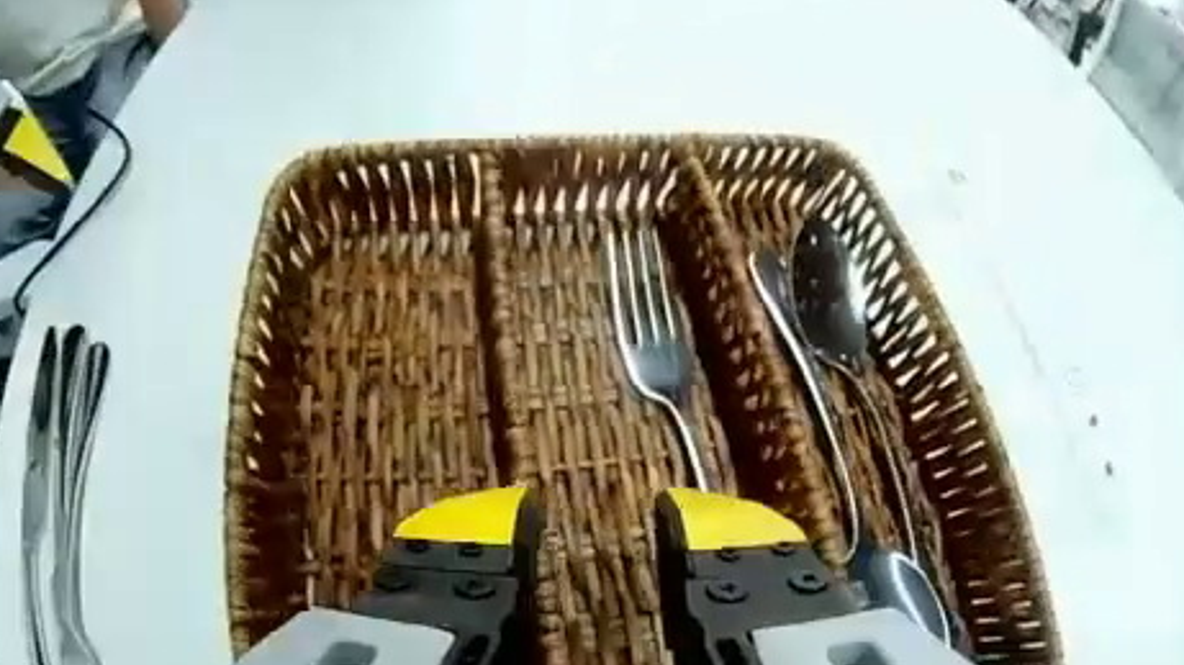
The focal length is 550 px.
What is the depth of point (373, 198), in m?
0.210
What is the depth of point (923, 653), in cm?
4.6
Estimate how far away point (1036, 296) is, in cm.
26.0
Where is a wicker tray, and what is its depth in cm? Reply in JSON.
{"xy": [430, 355], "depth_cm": 19.7}
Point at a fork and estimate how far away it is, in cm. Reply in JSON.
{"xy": [651, 340], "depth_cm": 20.8}
